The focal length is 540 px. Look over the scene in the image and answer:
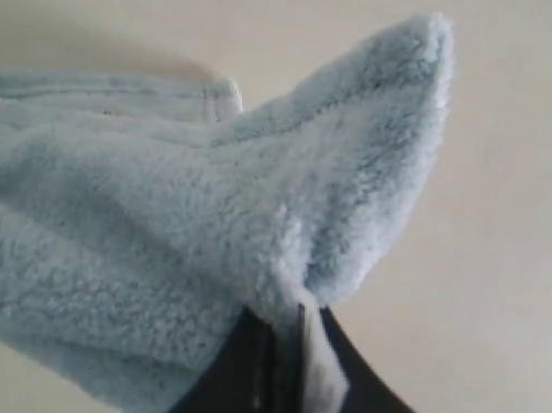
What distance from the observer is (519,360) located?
0.395 m

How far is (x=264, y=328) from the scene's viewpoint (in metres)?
0.100

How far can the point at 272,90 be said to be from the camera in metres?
0.343

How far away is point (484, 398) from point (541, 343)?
0.193 ft

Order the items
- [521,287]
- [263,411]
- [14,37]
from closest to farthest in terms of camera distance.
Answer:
[263,411], [14,37], [521,287]

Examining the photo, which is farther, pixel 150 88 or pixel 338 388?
pixel 150 88

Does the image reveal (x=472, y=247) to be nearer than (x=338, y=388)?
No

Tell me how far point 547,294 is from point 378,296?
132 millimetres

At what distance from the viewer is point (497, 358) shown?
39.2 centimetres

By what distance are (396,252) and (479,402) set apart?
0.417 feet

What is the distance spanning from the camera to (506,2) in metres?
0.376

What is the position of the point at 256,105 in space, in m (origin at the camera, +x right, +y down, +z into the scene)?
(-0.012, -0.064, 0.341)

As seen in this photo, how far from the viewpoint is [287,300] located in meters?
0.113

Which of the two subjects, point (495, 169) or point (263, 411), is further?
point (495, 169)

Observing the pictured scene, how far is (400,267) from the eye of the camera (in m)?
0.371

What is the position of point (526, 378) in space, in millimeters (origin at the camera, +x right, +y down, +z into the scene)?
(182, 125, 397)

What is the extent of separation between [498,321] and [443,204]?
3.76 inches

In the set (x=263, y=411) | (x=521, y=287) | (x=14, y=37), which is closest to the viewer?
(x=263, y=411)

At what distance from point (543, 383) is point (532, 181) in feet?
0.489

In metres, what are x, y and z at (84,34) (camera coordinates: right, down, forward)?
(-0.111, -0.100, 0.316)

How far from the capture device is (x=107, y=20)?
31.9 cm

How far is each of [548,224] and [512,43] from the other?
0.132 meters

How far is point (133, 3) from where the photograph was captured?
322 millimetres
